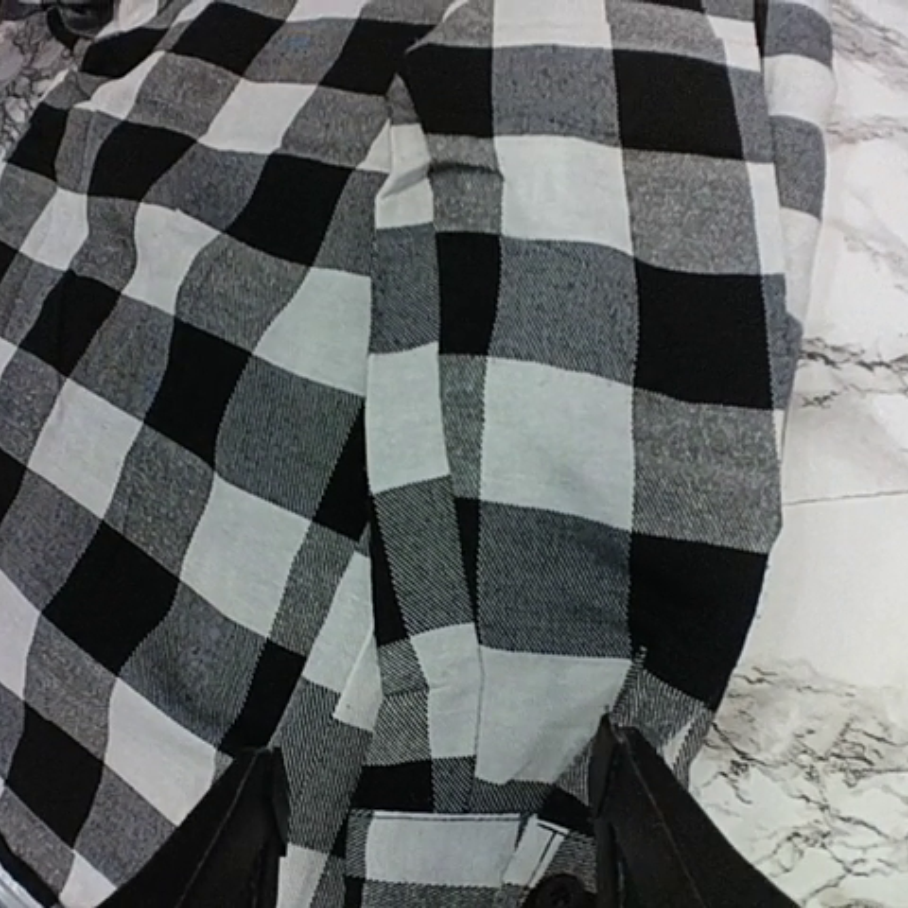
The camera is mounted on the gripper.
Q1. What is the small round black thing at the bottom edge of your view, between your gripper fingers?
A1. It looks like a button on the cloth.

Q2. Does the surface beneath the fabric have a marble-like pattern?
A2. Yes, the pale surface has dark marble-like veins.

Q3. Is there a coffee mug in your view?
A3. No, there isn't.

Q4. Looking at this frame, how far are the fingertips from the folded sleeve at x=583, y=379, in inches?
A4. 4.3 in

